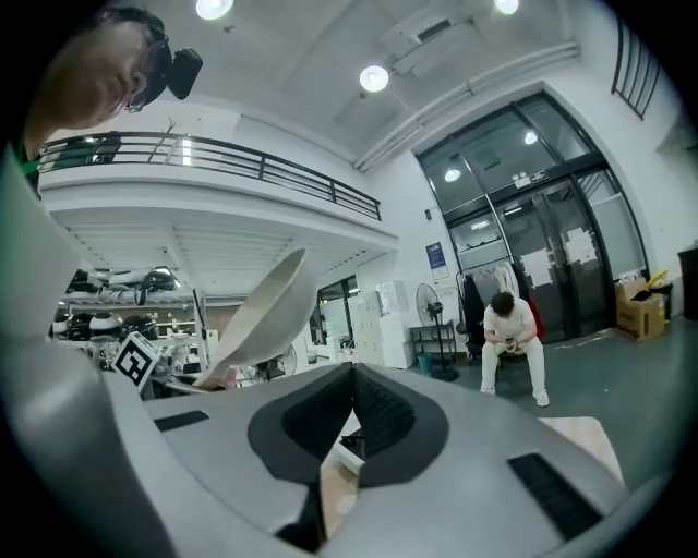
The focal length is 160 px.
<question>For this image, determine the depth of the spot at (425, 231). A rough figure will do. Spell it out.</question>
<answer>Ten feet.</answer>
<question>i need the depth for the spot at (284, 219)
A rough figure will do. Spell it out.</question>
<answer>Six feet.</answer>
<question>What's the 3D distance the spot at (335, 347) to the spot at (230, 198)? A rough figure will do. Spell it out.</question>
<answer>Sixteen feet.</answer>
<question>Distance of the spot at (230, 198) from the lens? A rough figure will do. Spell it out.</question>
<answer>Five feet.</answer>
<question>i need the depth for the spot at (399, 334)
A rough figure will do. Spell it out.</question>
<answer>Ten feet.</answer>
<question>depth from camera for the spot at (314, 235)
A rough figure will do. Spell it out.</question>
<answer>Eight feet.</answer>
